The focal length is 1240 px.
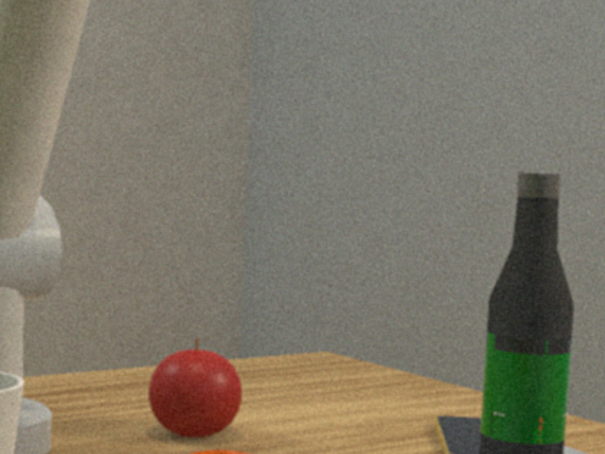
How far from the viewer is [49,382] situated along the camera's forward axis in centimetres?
121.7

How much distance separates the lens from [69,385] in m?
1.21

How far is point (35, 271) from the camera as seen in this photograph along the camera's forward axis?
919 millimetres

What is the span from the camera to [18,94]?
0.85m

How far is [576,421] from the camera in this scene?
3.807ft

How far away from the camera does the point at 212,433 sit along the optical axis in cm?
101.2

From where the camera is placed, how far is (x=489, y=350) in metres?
0.91
